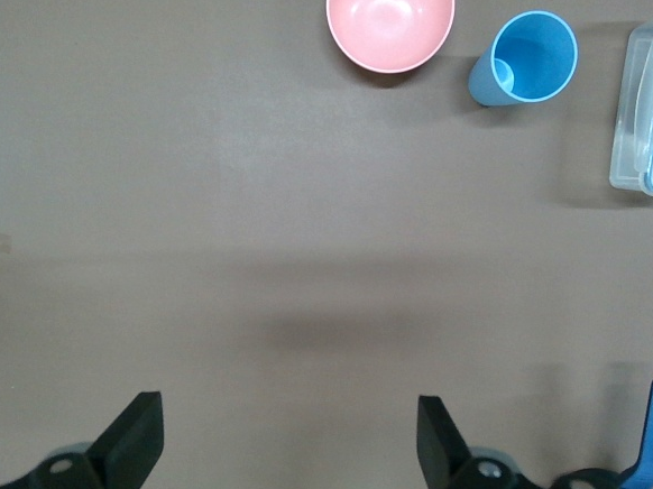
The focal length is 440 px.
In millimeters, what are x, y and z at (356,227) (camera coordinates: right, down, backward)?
(37, -22, -540)

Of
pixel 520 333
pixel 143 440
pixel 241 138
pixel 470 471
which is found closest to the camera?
pixel 470 471

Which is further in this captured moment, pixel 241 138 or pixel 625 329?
pixel 625 329

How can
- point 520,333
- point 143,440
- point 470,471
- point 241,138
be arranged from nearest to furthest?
point 470,471 < point 143,440 < point 241,138 < point 520,333

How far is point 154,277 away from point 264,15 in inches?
13.55

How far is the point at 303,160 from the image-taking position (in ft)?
1.729

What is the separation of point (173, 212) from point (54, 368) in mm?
265

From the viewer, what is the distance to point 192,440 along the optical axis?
0.581m

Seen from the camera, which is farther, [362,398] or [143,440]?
[362,398]

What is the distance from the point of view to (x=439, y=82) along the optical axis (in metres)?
0.516

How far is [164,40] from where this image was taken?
0.504 metres

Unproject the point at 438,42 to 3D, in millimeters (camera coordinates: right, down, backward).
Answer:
(118, -215, -459)

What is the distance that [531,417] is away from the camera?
583mm

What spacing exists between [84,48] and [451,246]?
1.641 ft

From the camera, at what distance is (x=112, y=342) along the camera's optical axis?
558 millimetres

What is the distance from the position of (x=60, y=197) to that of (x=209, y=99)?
22.2 centimetres

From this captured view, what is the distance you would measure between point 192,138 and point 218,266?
15.9 cm

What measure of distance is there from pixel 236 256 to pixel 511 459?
1.524 ft

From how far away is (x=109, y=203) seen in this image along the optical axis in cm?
53.1

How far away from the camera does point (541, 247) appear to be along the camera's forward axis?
1.798 ft

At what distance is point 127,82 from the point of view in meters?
0.510

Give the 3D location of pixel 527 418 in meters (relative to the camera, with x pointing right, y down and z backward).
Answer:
(0.272, 0.236, -0.584)

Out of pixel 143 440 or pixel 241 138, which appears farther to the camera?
pixel 241 138
